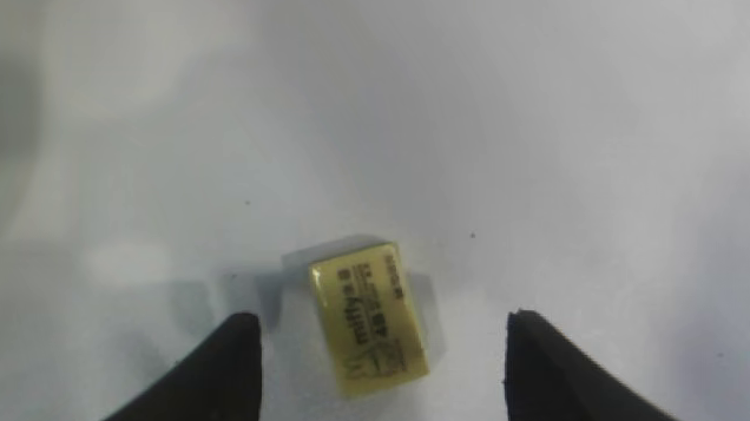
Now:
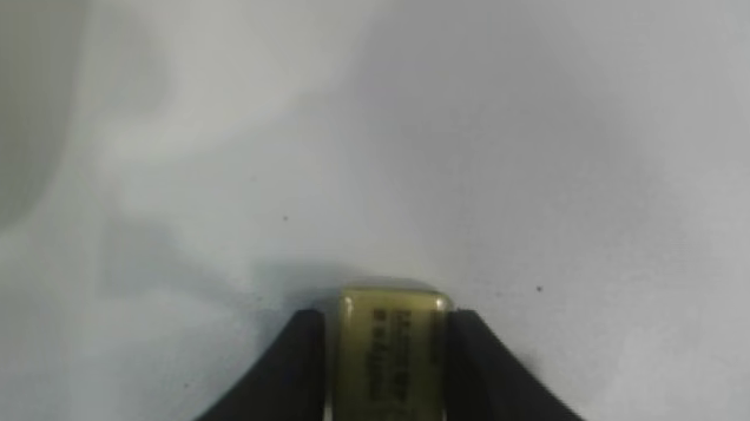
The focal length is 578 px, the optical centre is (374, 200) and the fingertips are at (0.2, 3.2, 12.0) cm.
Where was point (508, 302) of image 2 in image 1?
[448, 249]
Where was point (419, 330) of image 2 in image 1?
[379, 276]
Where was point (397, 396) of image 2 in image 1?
[380, 334]
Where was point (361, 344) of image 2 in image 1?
[336, 303]
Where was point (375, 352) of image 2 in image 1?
[350, 306]
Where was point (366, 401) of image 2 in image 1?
[356, 346]
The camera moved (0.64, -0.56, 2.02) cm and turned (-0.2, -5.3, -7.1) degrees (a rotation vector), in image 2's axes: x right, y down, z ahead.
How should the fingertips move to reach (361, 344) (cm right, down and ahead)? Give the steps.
In image 1: (336, 303)
Lens distortion: small
With the camera's turn undone = (336, 303) rotated by (0.2, 5.3, 7.1) degrees = (377, 298)
Disparity in y = 298 - 344 = -46 px
Pixels from centre = 298 - 200 = 98 px
Depth = (focal length * move down - pixels from centre * move ahead) / disparity = (578 * (-0.56) - 98 * 2.02) / (-46) = (-323.68 - 197.96) / (-46) = -521.64 / (-46) = 11.3 cm
Right of the camera = (x - centre x) * depth / focal length = (361 - 374) * 11.3 / 578 = -0.3 cm
Down from the camera = (y - centre y) * depth / focal length = (344 - 200) * 11.3 / 578 = 2.8 cm
Offset = (right, down, depth) - fingertips = (-0.3, 2.8, 11.3) - (0.2, 3.2, 12.0) = (-0.5, -0.4, -0.7) cm
Between the fingers? yes
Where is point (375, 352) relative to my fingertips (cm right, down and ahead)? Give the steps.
In image 1: (350, 306)
Lens distortion: small
With the camera's turn undone = (350, 306) rotated by (0.2, 5.3, 7.1) degrees = (391, 303)
Disparity in y = 303 - 352 = -49 px
Pixels from centre = 303 - 200 = 103 px
Depth = (focal length * move down - pixels from centre * move ahead) / disparity = (578 * (-0.56) - 103 * 2.02) / (-49) = (-323.68 - 208.06) / (-49) = -531.74 / (-49) = 10.9 cm
Right of the camera = (x - centre x) * depth / focal length = (375 - 374) * 10.9 / 578 = 0.0 cm
Down from the camera = (y - centre y) * depth / focal length = (352 - 200) * 10.9 / 578 = 2.9 cm
Offset = (right, down, depth) - fingertips = (0.0, 2.9, 10.9) - (0.2, 3.2, 12.0) = (-0.2, -0.3, -1.1) cm
Between the fingers? yes
